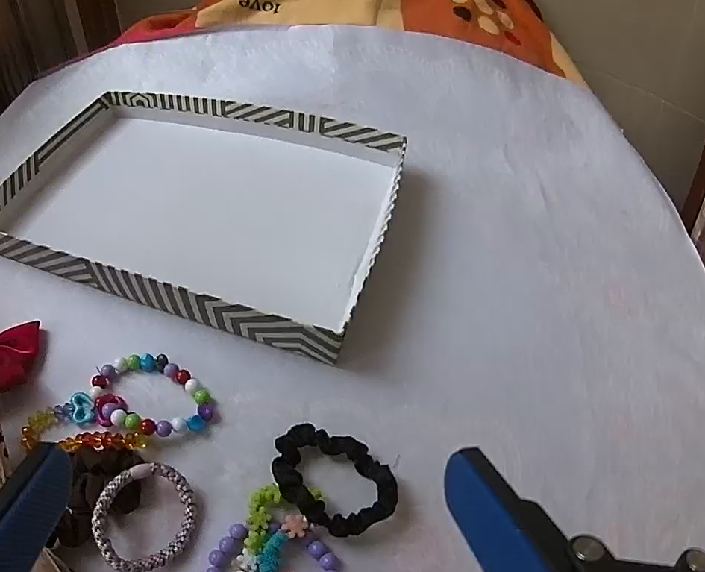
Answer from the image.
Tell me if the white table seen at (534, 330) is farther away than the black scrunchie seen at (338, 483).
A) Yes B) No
A

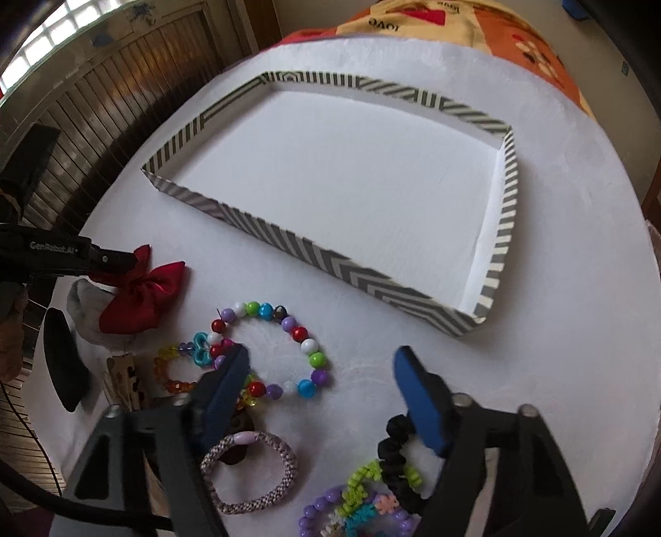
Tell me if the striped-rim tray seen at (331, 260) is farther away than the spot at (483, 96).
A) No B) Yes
A

